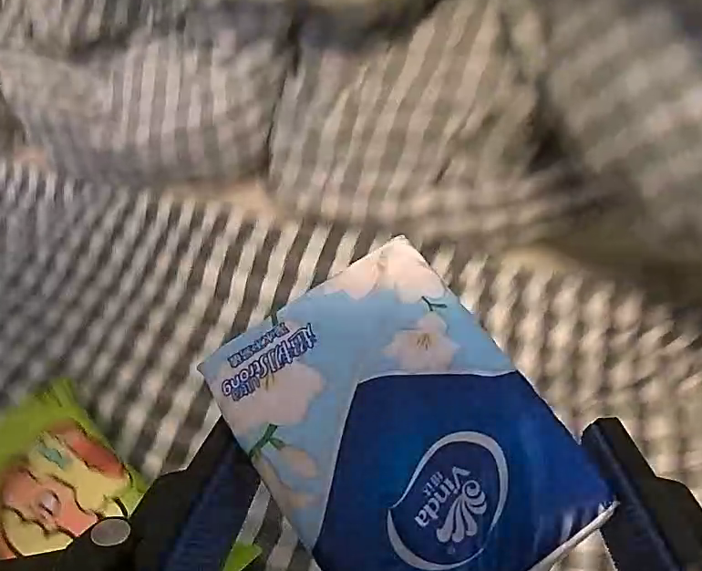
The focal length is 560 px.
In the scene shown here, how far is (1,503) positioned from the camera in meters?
0.195

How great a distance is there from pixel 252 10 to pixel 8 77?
0.221m

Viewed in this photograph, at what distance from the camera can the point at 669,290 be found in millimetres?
292

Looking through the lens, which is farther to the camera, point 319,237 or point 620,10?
point 319,237

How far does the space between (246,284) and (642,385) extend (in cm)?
22.7

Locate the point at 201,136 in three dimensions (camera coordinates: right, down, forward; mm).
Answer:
(-98, -95, 348)

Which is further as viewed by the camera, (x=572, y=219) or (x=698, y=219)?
(x=572, y=219)

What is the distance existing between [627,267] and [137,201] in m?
0.327

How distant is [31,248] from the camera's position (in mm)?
350

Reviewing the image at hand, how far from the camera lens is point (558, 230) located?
31.7cm

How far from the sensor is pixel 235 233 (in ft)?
1.136

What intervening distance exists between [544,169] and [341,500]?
0.854 ft

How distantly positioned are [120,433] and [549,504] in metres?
0.235

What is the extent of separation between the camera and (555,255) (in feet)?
1.072

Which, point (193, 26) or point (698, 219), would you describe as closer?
point (698, 219)

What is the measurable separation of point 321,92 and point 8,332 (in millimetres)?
244

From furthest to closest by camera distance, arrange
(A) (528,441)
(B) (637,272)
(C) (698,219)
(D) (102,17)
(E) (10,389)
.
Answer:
(D) (102,17), (B) (637,272), (E) (10,389), (C) (698,219), (A) (528,441)

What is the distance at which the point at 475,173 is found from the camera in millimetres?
311

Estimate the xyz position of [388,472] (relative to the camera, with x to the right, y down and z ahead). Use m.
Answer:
(0.006, 0.031, 0.092)

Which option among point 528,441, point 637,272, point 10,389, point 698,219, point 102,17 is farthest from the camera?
point 102,17

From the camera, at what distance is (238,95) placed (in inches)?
13.18

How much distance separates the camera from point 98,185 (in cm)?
38.9

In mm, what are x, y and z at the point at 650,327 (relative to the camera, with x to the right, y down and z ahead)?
(165, 24, 281)
